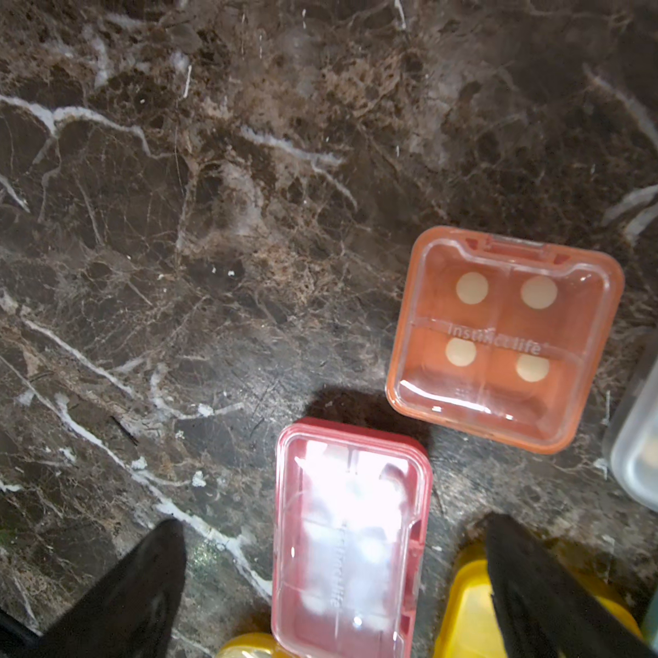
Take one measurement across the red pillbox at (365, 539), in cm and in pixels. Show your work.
Real span ≈ 6.7 cm
Edge pixels: (274, 536), (425, 541)
Apparent span = √((425 - 274)² + (541 - 536)²) = 151 px
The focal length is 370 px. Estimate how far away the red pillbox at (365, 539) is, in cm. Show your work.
Depth = focal length × real span / apparent span = 370 × 6.7 / 151 = 16.4 cm
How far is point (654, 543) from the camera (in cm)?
14.9
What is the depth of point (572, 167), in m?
0.132
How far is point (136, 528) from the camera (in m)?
0.224
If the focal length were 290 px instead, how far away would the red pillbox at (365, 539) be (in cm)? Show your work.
Depth = focal length × real span / apparent span = 290 × 6.7 / 151 = 12.9 cm
